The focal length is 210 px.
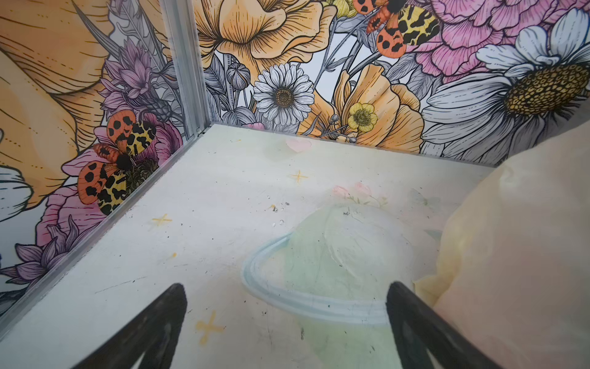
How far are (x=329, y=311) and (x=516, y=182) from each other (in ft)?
0.551

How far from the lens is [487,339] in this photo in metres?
0.126

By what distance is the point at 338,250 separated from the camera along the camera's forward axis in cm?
23.8

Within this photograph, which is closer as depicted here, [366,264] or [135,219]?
[366,264]

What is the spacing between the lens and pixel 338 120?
443mm

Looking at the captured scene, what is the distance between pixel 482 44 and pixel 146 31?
0.532 metres

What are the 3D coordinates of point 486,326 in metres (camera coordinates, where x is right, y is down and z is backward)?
(0.121, 0.084, -0.126)

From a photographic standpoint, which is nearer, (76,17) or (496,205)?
(496,205)

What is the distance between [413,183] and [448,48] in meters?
0.215

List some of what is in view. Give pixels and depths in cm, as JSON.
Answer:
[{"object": "bag", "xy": [511, 239], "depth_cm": 11.8}]

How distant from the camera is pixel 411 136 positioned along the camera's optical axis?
433 mm

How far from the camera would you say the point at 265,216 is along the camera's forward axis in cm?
26.8

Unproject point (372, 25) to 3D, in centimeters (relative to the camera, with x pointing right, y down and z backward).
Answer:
(14.1, -23.5, -34.3)

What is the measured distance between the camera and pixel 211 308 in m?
0.186

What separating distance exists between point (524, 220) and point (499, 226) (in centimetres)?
1.1

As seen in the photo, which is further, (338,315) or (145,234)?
(145,234)

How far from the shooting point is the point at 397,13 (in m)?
0.328

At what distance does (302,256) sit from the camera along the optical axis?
0.753 ft
